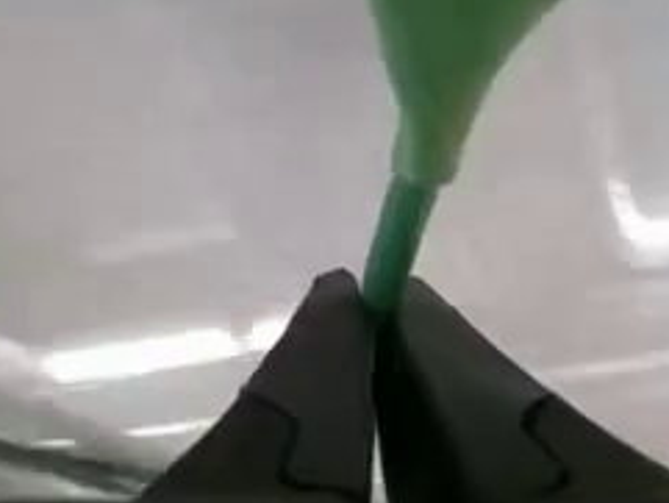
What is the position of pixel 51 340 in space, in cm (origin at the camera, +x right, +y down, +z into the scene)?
(-7.2, 2.2, 22.6)

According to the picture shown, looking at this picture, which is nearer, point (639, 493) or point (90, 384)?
point (639, 493)

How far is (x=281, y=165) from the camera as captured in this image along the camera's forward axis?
0.532 ft

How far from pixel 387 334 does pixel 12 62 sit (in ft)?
0.272

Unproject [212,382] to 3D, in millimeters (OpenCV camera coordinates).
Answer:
(-34, 35, 249)

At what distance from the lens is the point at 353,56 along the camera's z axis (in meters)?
0.138

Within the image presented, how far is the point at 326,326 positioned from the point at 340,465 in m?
0.026

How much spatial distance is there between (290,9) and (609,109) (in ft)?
0.189

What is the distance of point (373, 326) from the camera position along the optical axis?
9.2 centimetres

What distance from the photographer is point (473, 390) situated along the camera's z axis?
7.6 centimetres

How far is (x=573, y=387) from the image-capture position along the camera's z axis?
0.253 meters

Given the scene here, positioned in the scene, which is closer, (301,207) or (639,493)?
(639,493)

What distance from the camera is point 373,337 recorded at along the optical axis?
8.9cm

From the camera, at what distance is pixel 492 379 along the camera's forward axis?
7.9 cm

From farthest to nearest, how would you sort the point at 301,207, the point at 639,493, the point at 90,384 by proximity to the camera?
the point at 90,384 → the point at 301,207 → the point at 639,493

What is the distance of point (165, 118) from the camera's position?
150mm

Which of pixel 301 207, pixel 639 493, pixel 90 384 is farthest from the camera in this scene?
pixel 90 384

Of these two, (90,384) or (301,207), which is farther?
(90,384)

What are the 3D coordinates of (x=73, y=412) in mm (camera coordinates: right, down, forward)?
(-78, 48, 268)

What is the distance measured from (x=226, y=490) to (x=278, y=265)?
0.136 m

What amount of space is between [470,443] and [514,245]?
12.2cm

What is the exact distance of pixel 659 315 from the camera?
215mm
